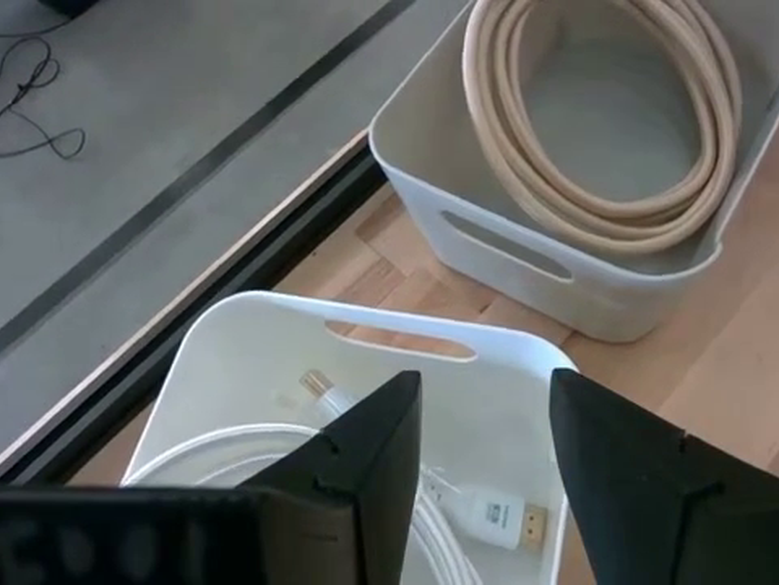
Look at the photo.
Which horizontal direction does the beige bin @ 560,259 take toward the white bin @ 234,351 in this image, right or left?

left

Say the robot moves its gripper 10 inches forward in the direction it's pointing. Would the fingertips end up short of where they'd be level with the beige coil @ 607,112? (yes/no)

no

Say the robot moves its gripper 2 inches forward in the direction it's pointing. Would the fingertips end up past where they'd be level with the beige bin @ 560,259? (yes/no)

no

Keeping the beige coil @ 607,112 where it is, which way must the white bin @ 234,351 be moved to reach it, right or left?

right

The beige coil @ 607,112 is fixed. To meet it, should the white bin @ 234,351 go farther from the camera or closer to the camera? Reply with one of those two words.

farther

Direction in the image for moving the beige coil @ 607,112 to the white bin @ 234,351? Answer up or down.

down

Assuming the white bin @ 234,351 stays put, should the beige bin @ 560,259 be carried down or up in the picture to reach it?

down

